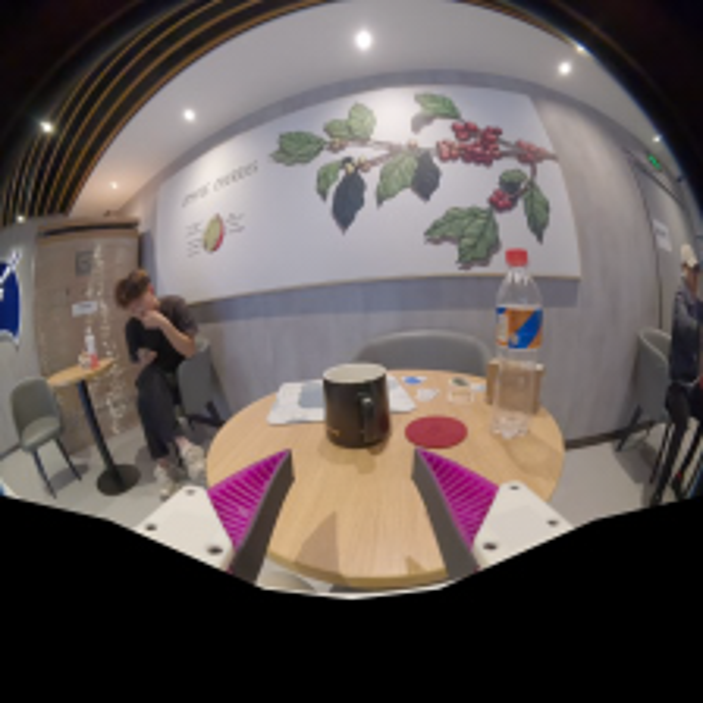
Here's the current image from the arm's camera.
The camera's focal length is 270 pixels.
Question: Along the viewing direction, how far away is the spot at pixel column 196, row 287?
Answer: Close to 177 centimeters.

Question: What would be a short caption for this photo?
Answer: Robot gripper at a café table

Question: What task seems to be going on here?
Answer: The open gripper seems to be about to handle something on the table, perhaps moving the dark mug onto the red coaster.

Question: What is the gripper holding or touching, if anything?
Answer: Nothing; it's open and empty

